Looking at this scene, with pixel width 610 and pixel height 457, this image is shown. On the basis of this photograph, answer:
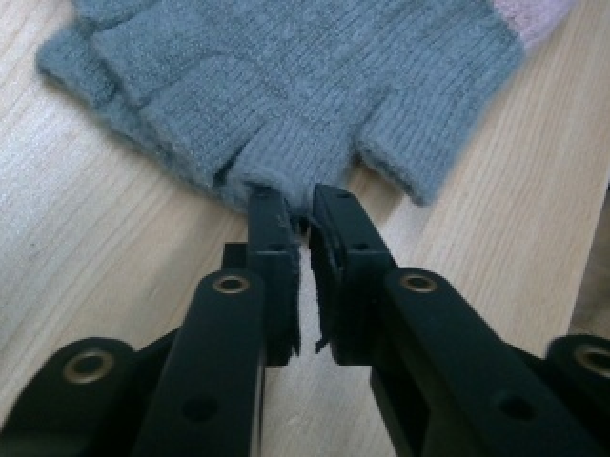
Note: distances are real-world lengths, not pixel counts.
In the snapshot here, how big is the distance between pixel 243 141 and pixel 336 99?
0.040 metres

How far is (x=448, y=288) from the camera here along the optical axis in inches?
2.94

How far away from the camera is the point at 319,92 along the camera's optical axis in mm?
125

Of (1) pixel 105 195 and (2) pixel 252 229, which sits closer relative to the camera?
(2) pixel 252 229

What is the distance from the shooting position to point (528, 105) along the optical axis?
160 mm

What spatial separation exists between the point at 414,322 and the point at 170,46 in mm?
96

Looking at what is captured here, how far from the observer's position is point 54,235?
10.1 cm

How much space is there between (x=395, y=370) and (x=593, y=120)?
0.485ft

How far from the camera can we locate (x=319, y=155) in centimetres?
10.6

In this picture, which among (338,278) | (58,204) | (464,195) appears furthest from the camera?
(464,195)

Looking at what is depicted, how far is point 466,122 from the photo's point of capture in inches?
5.19

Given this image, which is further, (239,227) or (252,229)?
(239,227)

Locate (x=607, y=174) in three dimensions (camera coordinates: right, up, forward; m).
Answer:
(0.113, 0.021, 0.165)

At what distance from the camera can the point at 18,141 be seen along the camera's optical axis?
10.2 centimetres

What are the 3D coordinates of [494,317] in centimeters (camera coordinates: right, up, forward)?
(6.0, -2.8, 13.7)

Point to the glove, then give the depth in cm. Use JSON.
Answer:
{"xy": [294, 86], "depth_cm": 12.3}

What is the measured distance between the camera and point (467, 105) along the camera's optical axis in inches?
5.24

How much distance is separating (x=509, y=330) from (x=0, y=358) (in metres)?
0.145
